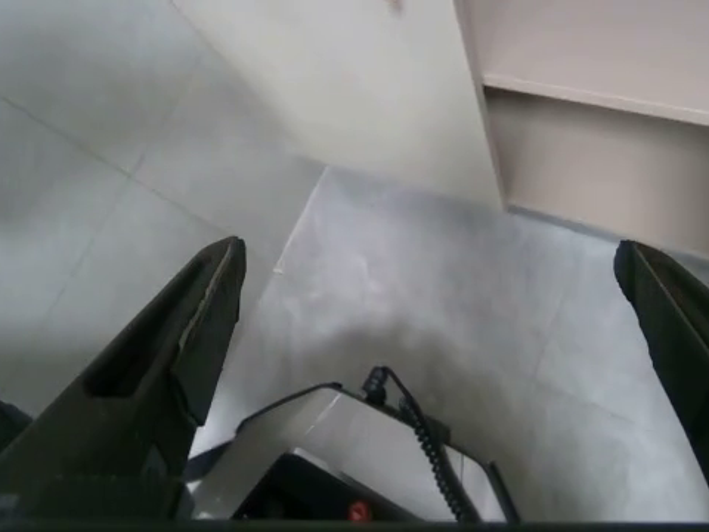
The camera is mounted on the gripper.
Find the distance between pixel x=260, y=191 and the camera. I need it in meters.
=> 0.853
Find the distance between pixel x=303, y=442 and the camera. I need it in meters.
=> 0.679
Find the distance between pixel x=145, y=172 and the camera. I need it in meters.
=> 0.673
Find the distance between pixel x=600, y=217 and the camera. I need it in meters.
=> 0.693
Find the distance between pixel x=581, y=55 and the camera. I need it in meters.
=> 0.487
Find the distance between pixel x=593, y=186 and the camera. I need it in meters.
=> 0.708
